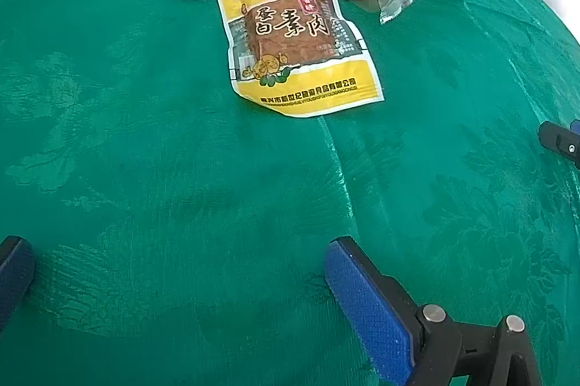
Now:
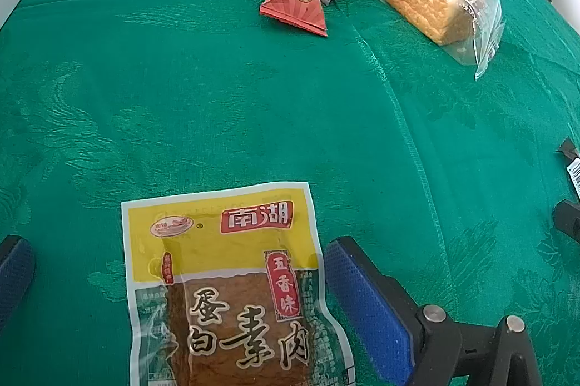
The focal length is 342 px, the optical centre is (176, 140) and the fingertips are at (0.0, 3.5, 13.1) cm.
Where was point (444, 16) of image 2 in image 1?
out of view
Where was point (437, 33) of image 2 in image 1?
out of view
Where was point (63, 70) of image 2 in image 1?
[4, 36]
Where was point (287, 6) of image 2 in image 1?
out of view
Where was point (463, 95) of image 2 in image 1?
[376, 35]
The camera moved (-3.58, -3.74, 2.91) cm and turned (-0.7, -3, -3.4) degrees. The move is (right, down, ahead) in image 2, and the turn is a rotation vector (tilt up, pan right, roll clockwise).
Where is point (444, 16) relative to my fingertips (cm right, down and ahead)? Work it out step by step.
In image 1: out of view, so can't triangulate
Depth ≈ 16.2 cm
Right of the camera ≈ 17.6 cm
Down from the camera ≈ -8.2 cm
Offset = (right, down, depth) − fingertips = (17.6, -8.2, 16.2) − (0.0, 3.5, 13.1) = (17.6, -11.7, 3.1) cm
Is that point where the fingertips would close? no
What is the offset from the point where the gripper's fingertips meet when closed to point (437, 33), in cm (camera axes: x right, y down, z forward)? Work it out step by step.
In image 1: out of view, so can't triangulate
Depth ≈ 17.4 cm
Right of the camera ≈ 17.8 cm
Down from the camera ≈ -7.3 cm
Offset = (right, down, depth) − fingertips = (17.8, -7.3, 17.4) − (0.0, 3.5, 13.1) = (17.8, -10.8, 4.3) cm
Is that point where the fingertips would close? no
